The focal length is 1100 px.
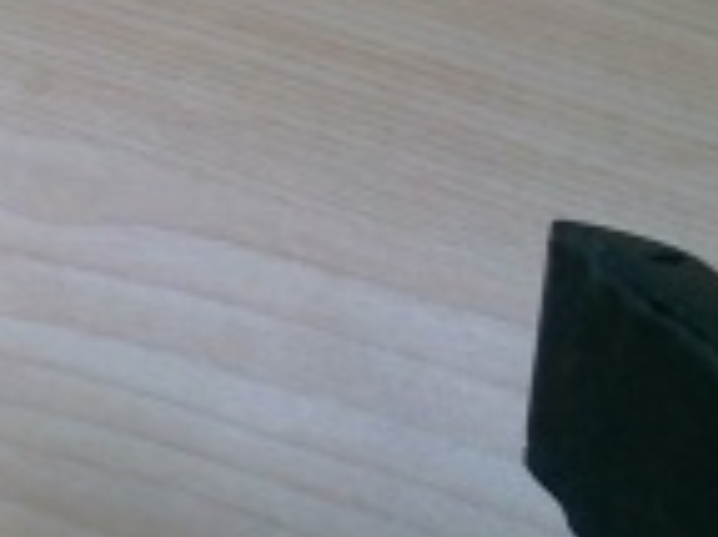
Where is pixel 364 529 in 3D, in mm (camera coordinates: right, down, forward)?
(0, 37, 163)

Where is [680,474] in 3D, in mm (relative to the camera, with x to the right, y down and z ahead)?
(23, 15, 87)

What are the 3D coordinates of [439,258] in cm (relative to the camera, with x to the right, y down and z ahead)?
(1.2, -0.2, 18.6)

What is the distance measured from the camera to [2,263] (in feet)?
0.586

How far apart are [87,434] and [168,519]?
0.018 meters

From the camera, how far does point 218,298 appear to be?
17.9cm

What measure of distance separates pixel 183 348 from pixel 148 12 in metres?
0.073

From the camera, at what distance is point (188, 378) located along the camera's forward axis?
17.2 centimetres

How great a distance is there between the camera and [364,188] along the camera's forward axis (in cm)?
19.2

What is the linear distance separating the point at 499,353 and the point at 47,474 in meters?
0.072

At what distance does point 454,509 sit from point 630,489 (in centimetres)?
7.5

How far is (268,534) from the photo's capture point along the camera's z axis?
16.1cm

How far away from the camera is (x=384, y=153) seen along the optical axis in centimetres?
19.6

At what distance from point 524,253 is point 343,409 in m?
0.041

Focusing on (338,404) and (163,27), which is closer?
(338,404)

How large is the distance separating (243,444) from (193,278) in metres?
0.030

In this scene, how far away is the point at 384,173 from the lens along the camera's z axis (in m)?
0.194

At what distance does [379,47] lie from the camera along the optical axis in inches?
8.19

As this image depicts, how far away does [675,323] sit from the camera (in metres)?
0.087

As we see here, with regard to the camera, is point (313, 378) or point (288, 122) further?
point (288, 122)
